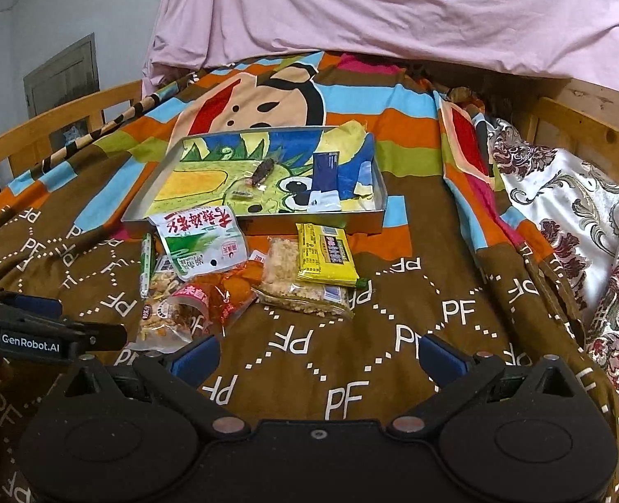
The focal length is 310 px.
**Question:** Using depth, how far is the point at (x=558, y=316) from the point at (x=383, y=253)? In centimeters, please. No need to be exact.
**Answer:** 19 centimeters

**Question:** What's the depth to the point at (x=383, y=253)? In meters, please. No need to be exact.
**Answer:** 0.32 meters

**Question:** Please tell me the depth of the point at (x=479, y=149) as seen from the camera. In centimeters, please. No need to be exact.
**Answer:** 44 centimeters

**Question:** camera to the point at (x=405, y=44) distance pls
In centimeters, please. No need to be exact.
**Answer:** 55 centimeters

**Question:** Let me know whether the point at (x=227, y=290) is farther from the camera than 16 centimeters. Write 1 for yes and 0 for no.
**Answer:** 1

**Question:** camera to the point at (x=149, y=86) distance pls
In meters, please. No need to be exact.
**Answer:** 0.76 meters

